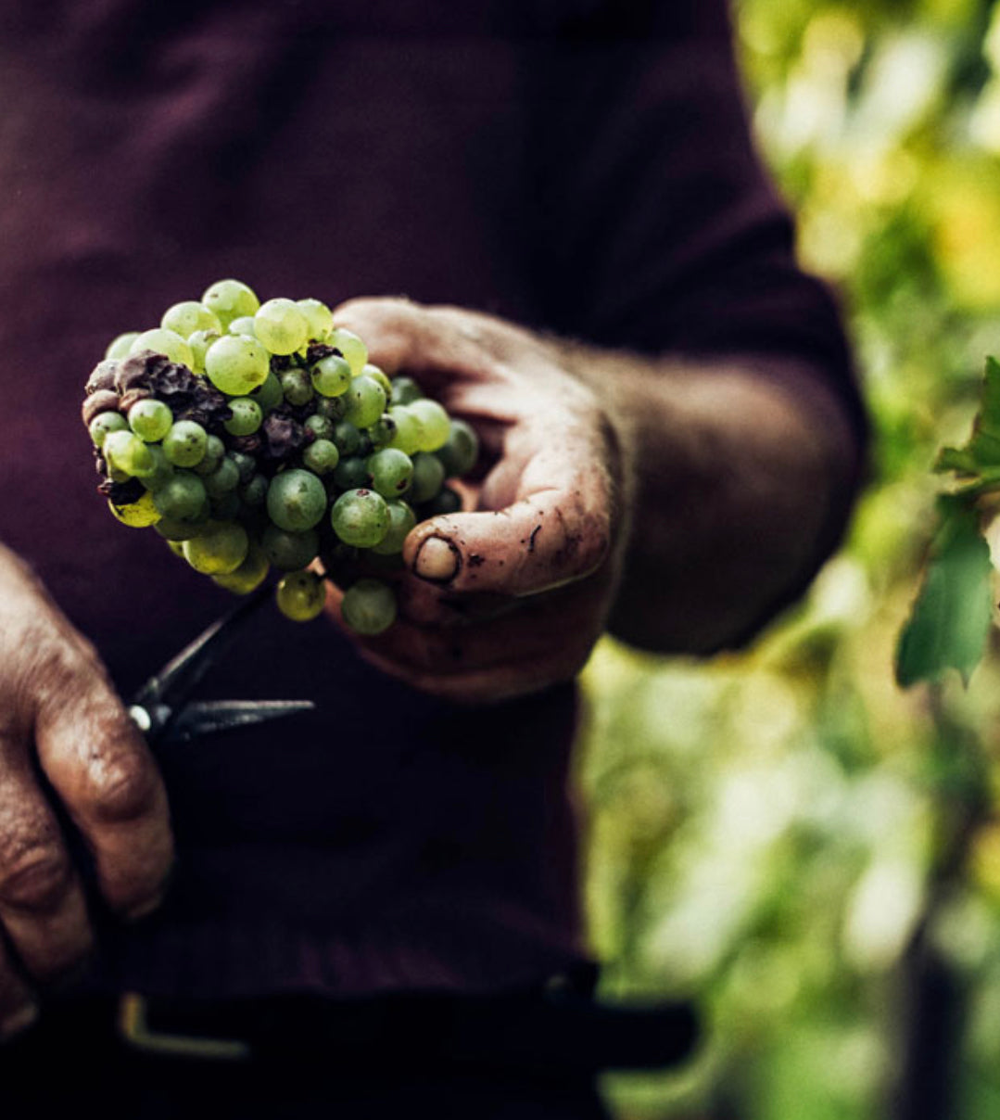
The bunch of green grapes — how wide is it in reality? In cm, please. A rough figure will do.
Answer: 9
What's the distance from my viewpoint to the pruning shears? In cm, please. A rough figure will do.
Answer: 50
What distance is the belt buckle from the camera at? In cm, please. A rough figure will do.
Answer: 56
